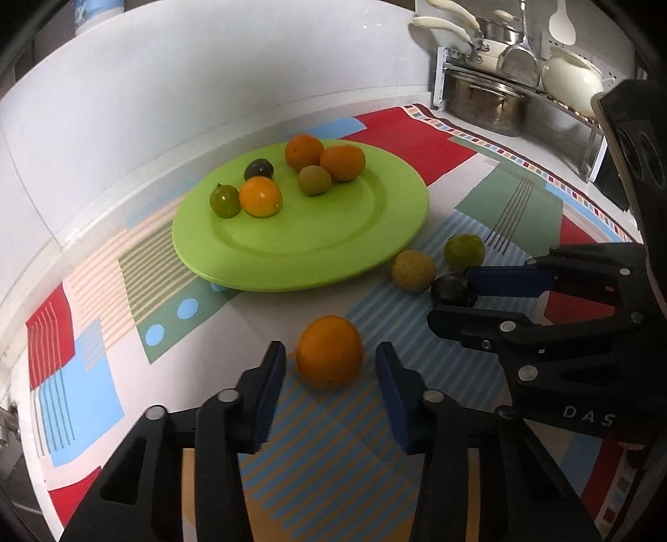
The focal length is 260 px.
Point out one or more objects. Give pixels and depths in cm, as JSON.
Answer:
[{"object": "green plate", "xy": [317, 250], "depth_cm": 16.8}, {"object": "green fruit", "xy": [464, 253], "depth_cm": 14.4}, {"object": "yellowish fruit", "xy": [413, 271], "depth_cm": 13.8}, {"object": "metal rack", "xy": [440, 78], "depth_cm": 38.5}, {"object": "dark plum-like fruit", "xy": [452, 290], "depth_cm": 12.4}]

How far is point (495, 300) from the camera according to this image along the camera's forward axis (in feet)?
0.469

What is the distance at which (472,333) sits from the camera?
99 millimetres

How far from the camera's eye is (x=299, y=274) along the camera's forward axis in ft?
0.473

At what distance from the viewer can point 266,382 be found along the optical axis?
3.34 inches

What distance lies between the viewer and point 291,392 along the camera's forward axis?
119mm

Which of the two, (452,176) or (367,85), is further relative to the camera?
(367,85)

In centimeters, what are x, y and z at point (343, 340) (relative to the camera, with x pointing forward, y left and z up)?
(10.9, -0.6, -2.5)

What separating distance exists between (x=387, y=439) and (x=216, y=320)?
0.118 m

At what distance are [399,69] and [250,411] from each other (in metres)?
0.554

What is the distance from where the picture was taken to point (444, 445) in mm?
52

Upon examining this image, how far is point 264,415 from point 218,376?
63mm

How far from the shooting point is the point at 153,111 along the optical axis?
16.6 cm

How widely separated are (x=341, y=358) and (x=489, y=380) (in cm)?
8.5

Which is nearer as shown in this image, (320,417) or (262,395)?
(262,395)

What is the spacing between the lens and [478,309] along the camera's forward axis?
10.3cm

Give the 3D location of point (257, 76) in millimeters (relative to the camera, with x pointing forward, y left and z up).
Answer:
(219, 86, 243)
